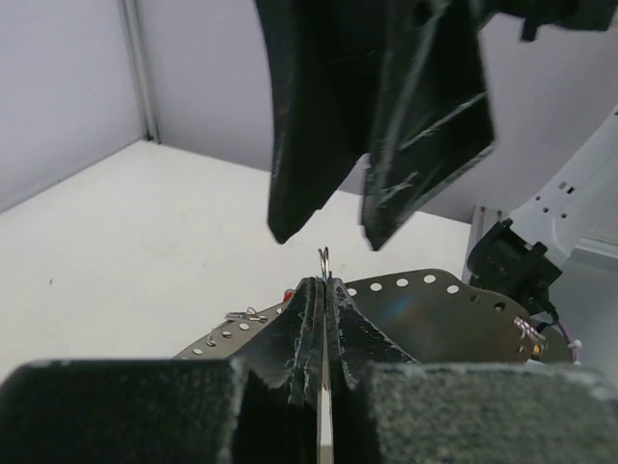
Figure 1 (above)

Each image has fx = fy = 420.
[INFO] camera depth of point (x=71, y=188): 701 mm
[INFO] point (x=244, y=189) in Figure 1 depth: 727 mm
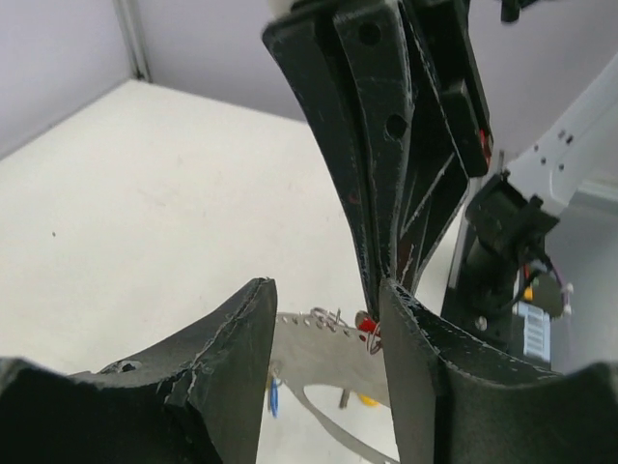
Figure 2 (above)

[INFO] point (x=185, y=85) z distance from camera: 914 mm
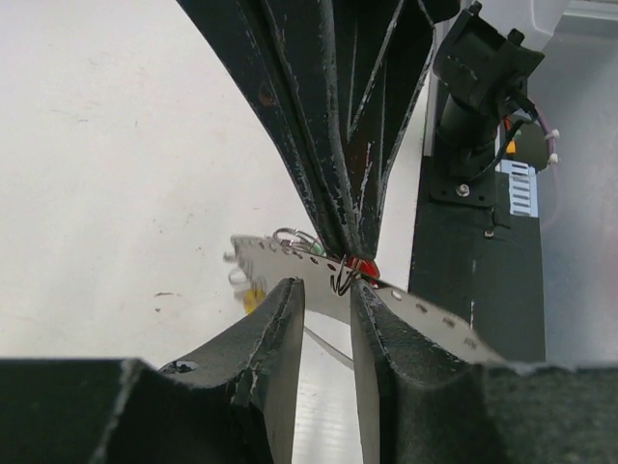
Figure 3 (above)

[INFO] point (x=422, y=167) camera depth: 444 mm
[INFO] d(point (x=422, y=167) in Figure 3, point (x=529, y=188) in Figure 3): 116 mm
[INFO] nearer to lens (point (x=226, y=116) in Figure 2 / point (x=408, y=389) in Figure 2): point (x=408, y=389) in Figure 2
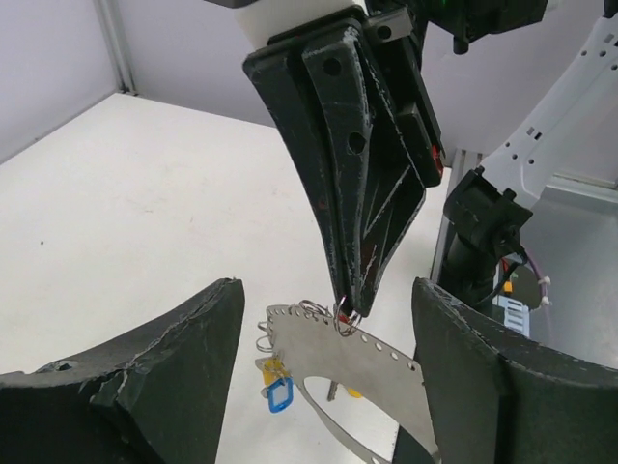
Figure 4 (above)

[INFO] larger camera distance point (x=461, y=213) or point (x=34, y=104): point (x=34, y=104)
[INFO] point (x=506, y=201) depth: 428 mm
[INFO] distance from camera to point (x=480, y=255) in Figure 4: 486 mm
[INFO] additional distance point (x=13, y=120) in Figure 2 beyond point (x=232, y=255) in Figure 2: 182 mm
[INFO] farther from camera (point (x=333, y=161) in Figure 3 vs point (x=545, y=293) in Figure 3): point (x=545, y=293) in Figure 3
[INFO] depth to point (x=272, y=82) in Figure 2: 830 mm
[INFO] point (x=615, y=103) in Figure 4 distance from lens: 384 mm
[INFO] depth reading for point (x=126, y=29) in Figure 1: 830 mm
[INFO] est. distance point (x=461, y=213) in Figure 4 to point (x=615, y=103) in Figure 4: 178 mm
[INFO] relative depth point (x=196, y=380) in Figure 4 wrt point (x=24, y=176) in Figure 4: -537 mm
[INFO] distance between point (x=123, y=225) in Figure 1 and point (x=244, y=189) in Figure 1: 200 mm
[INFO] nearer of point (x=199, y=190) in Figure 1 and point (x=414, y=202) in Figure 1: point (x=414, y=202) in Figure 1
